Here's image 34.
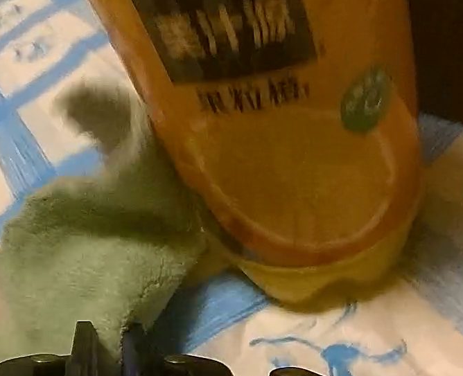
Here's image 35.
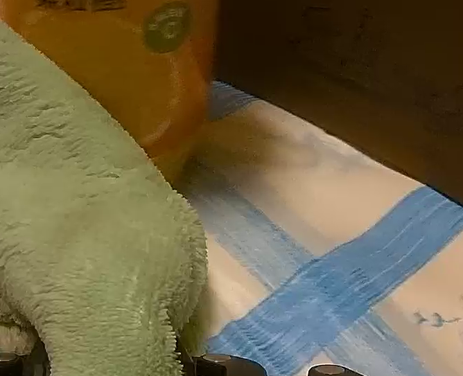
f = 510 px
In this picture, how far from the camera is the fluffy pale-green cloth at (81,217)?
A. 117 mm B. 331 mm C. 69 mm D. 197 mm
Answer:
A.
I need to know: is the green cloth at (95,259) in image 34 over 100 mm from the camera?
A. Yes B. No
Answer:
A.
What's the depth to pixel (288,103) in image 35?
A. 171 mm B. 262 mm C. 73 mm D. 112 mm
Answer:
B.
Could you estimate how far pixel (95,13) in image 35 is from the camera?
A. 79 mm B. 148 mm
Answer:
B.
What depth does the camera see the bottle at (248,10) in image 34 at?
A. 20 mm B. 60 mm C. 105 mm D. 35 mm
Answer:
C.
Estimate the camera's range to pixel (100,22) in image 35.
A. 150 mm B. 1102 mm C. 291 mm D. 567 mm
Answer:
A.
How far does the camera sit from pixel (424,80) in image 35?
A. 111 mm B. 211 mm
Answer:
B.
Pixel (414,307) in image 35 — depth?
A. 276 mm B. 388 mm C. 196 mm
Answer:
C.
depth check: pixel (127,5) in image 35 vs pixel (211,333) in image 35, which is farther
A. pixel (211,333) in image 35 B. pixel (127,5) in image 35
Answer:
A.
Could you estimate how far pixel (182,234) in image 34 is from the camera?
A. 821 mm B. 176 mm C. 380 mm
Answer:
B.
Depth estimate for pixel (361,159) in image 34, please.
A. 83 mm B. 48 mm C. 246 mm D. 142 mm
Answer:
D.
